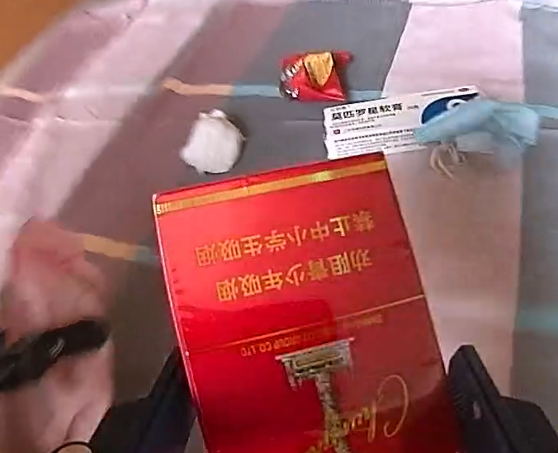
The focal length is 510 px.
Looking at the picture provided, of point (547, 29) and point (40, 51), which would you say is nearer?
point (547, 29)

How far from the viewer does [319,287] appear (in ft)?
0.370

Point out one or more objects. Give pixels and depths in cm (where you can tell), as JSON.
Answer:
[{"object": "blue mask", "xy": [480, 127], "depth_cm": 35.6}, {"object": "flat red carton", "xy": [311, 354], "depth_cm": 10.8}, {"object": "crumpled white tissue", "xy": [212, 143], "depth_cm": 43.9}, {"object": "pink packet", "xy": [47, 271]}, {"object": "red snack wrapper", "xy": [315, 73], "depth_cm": 46.0}, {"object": "white medicine box", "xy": [394, 119], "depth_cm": 41.8}]

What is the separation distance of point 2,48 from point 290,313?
0.764 metres

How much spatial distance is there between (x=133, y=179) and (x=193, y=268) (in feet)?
1.249

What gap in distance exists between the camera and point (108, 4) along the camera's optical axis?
30.86 inches

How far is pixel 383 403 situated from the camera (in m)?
0.104

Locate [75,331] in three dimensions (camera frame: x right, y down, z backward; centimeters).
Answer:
(-11.4, 5.8, -26.4)

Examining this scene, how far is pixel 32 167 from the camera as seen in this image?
0.533 m

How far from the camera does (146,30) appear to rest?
687 millimetres

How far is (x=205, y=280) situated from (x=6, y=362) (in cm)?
15.1

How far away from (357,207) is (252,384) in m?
0.048

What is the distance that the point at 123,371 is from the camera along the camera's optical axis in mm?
342

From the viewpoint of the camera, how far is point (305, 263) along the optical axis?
0.115 m

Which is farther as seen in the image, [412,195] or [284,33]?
[284,33]

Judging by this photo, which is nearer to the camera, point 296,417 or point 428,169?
point 296,417

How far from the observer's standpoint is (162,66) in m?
0.599

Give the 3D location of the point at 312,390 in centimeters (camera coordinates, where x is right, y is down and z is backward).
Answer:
(0.7, 3.5, -10.6)
